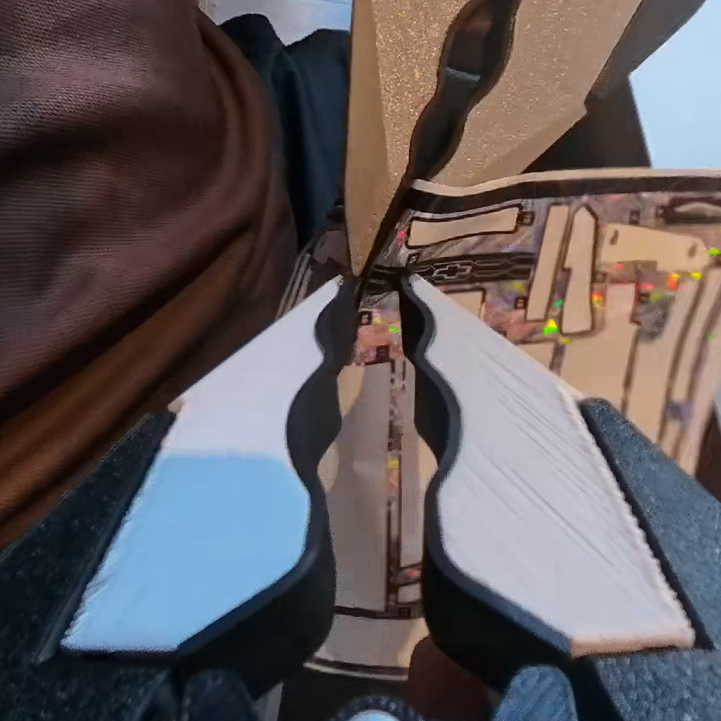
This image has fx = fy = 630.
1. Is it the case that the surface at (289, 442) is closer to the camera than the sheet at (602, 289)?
yes
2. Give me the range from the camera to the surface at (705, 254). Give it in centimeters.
11.4 cm
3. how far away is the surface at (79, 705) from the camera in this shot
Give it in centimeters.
6.0 cm
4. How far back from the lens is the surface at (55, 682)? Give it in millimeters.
62 mm
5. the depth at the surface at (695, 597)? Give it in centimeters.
6.8 cm
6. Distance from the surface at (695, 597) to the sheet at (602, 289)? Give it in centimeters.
6.9 cm
